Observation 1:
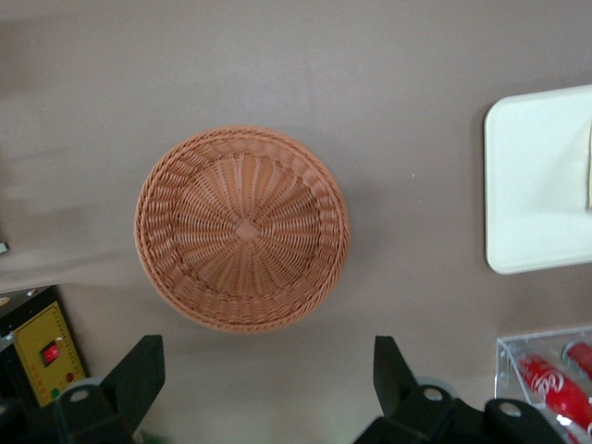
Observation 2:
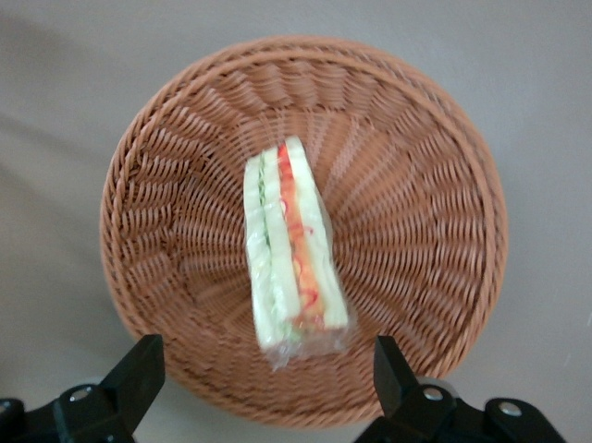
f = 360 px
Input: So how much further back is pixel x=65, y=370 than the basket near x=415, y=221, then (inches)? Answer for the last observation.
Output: ~3 in
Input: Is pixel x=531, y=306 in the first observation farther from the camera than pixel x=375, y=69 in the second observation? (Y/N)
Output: Y
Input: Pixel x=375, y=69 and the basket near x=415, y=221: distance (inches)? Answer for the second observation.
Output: ~5 in
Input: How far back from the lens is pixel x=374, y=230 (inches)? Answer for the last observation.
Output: ~11 in
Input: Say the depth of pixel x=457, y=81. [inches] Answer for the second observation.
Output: ~11 in
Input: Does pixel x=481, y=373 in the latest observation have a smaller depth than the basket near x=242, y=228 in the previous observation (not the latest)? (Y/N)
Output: Y
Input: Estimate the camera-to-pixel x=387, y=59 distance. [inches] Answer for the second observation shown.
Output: ~9 in
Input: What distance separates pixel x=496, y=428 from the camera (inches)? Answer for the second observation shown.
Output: ~4 in
